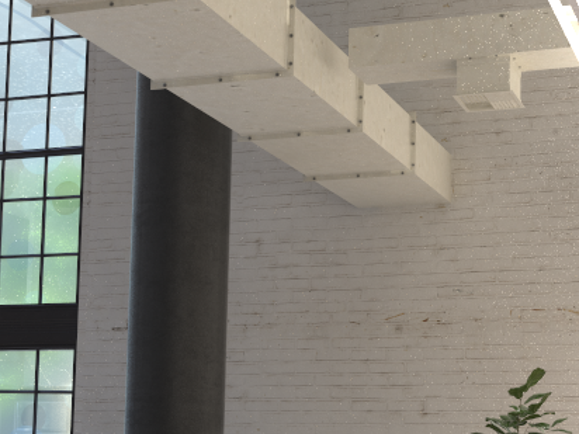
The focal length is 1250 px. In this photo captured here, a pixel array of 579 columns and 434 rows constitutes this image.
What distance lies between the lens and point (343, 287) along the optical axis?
25.1 feet

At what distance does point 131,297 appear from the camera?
21.8 ft

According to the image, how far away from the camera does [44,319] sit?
871 centimetres

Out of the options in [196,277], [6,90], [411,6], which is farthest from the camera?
[6,90]

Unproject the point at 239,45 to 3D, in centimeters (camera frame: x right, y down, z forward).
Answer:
(-19, -65, 483)

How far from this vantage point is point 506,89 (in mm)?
5089

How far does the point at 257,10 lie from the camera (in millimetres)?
4846

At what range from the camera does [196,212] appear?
659 centimetres

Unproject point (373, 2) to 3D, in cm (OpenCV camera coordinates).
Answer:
(53, -134, 795)

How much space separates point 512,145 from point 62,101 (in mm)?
3382

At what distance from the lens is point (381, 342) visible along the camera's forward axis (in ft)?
24.6

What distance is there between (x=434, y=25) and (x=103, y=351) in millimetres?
3858

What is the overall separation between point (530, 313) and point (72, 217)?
3.41 metres

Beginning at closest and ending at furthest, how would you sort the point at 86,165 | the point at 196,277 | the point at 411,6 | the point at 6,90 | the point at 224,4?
1. the point at 224,4
2. the point at 196,277
3. the point at 411,6
4. the point at 86,165
5. the point at 6,90

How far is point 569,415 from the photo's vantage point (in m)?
6.98

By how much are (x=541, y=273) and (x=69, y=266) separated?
340 centimetres

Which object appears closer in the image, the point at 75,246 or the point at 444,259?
the point at 444,259

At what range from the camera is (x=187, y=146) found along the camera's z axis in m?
6.65

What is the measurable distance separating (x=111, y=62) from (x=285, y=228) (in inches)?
69.3

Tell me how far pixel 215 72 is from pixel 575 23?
1.46m

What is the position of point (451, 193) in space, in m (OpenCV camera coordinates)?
(0.98, -0.14, 7.51)

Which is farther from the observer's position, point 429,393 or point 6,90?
point 6,90

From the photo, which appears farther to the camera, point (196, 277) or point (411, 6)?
point (411, 6)
